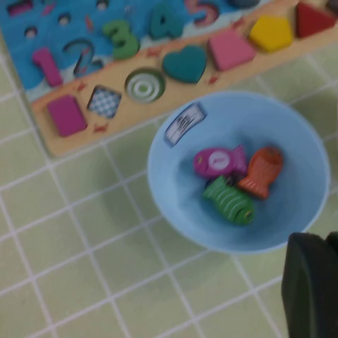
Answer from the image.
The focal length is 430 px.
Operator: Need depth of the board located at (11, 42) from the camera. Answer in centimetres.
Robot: Approx. 38.9 centimetres.
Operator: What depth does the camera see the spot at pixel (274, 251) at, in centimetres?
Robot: Approx. 31.1 centimetres.
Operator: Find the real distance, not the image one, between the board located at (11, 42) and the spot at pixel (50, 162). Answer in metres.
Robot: Approx. 0.126 metres.
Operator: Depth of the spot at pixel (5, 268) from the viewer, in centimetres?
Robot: Approx. 32.2 centimetres.
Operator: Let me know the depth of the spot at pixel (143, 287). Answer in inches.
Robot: Approx. 12.2 inches.
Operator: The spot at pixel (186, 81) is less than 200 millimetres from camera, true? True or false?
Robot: False.
